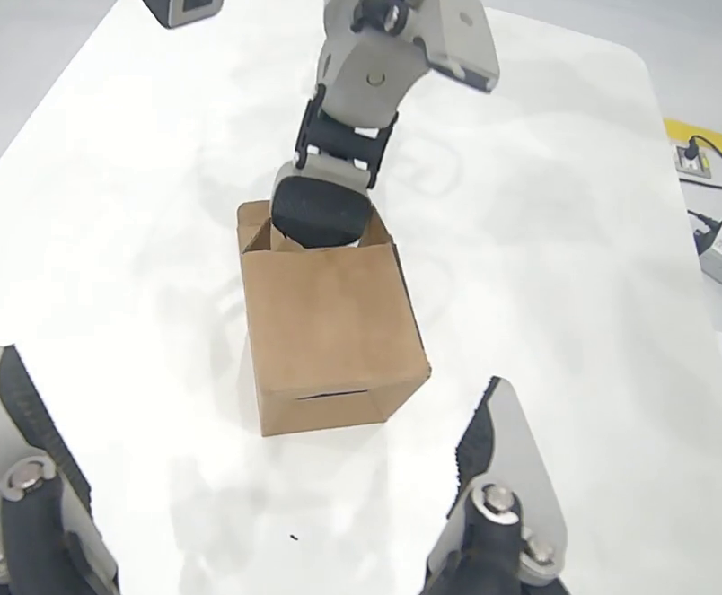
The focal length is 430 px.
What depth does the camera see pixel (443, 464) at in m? 0.269m
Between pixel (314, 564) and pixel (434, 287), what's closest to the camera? pixel (314, 564)
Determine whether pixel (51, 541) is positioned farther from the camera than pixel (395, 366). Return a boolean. false
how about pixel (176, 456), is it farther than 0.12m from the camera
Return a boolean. true
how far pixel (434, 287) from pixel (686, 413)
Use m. 0.197m
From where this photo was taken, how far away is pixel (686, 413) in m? 0.332m
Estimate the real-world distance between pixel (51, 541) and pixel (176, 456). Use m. 0.188m
